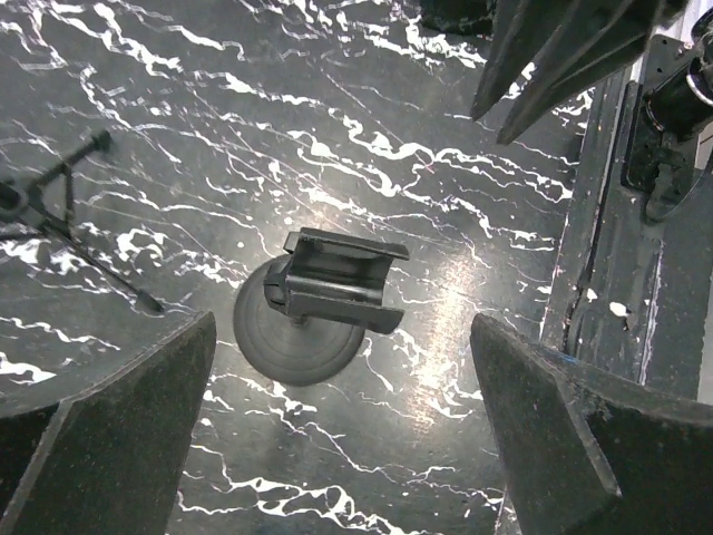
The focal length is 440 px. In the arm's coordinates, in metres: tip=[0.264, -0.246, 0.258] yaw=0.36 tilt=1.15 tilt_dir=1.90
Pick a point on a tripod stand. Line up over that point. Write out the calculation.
Tripod stand: at (20, 194)
Going straight down, the gripper lands at: (324, 368)
Gap right in the picture: about -0.220 m
Gap up in the picture: about 0.112 m
Picture right, in the arm's axes = (cos(yaw), sin(yaw)) = (cos(0.36), sin(0.36)) = (0.936, 0.352)
Picture up, in the arm's axes = (-sin(yaw), cos(yaw)) = (-0.352, 0.936)
Move = gap right * picture right + gap up * picture up = -0.220 * (0.936, 0.352) + 0.112 * (-0.352, 0.936) = (-0.245, 0.027) m
Target = tip + move = (0.264, -0.246) + (-0.245, 0.027) = (0.019, -0.219) m
Length of the move = sqrt((-0.245)^2 + 0.027^2) = 0.246 m
Lined up before moving (within 0.02 m)? 0.246 >= 0.02, so no
